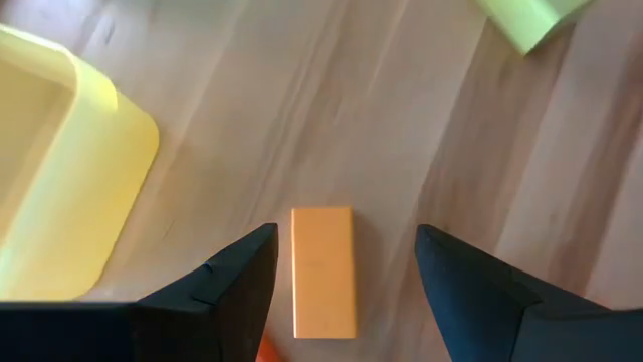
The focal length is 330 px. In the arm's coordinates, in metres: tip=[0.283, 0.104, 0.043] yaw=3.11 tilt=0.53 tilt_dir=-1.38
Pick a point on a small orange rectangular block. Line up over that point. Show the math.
Small orange rectangular block: at (323, 225)
Spot straight below the gripper: (357, 240)
Offset right in the image ≈ -0.015 m
Offset up in the image ≈ 0.007 m
Image right, in the arm's axes = (cos(yaw), sin(yaw)) = (cos(3.11), sin(3.11)) = (-1.000, 0.032)
Image up, in the arm's axes = (-sin(yaw), cos(yaw)) = (-0.032, -1.000)
Move = offset right × image right + offset up × image up = -0.015 × (-1.000, 0.032) + 0.007 × (-0.032, -1.000) = (0.015, -0.007) m
Target = tip + move = (0.283, 0.104) + (0.015, -0.007) = (0.298, 0.097) m
Distance to move = √(0.015² + (-0.007)²) = 0.017 m
Lined up before the move (within 0.02 m)? 0.017 < 0.02, so yes
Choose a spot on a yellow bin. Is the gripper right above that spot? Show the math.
Yellow bin: at (78, 137)
Spot straight below the gripper: (357, 240)
Offset right in the image ≈ -0.107 m
Offset up in the image ≈ 0.041 m
Image right, in the arm's axes = (cos(yaw), sin(yaw)) = (cos(3.11), sin(3.11)) = (-1.000, 0.032)
Image up, in the arm's axes = (-sin(yaw), cos(yaw)) = (-0.032, -1.000)
Move = offset right × image right + offset up × image up = -0.107 × (-1.000, 0.032) + 0.041 × (-0.032, -1.000) = (0.106, -0.044) m
Target = tip + move = (0.283, 0.104) + (0.106, -0.044) = (0.389, 0.060) m
Distance to move = √(0.106² + (-0.044)²) = 0.115 m
Lined up (within 0.02 m)? 0.115 ≥ 0.02, so no
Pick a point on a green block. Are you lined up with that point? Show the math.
Green block: at (527, 19)
Spot straight below the gripper: (357, 240)
Offset right in the image ≈ 0.084 m
Offset up in the image ≈ 0.103 m
Image right, in the arm's axes = (cos(yaw), sin(yaw)) = (cos(3.11), sin(3.11)) = (-1.000, 0.032)
Image up, in the arm's axes = (-sin(yaw), cos(yaw)) = (-0.032, -1.000)
Move = offset right × image right + offset up × image up = 0.084 × (-1.000, 0.032) + 0.103 × (-0.032, -1.000) = (-0.087, -0.100) m
Target = tip + move = (0.283, 0.104) + (-0.087, -0.100) = (0.196, 0.004) m
Distance to move = √((-0.087)² + (-0.100)²) = 0.133 m
Lined up (within 0.02 m)? 0.133 ≥ 0.02, so no
